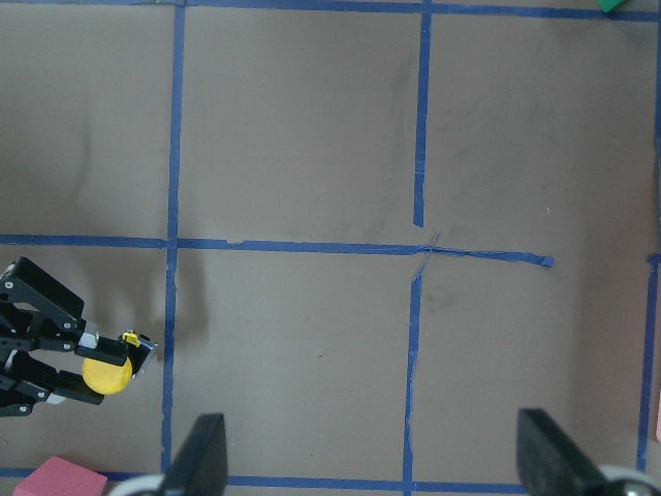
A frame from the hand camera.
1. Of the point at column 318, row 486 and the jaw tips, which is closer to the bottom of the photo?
The point at column 318, row 486 is nearer the bottom of the photo than the jaw tips.
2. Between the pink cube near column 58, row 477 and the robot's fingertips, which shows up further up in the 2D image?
In the 2D image, the robot's fingertips appear further up.
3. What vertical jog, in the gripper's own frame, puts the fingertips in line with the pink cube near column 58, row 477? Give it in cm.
It's 19.0 cm down.
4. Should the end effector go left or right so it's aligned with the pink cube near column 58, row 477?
I'm going with left.
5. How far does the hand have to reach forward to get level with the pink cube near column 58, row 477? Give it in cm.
Estimated 27.3 cm.
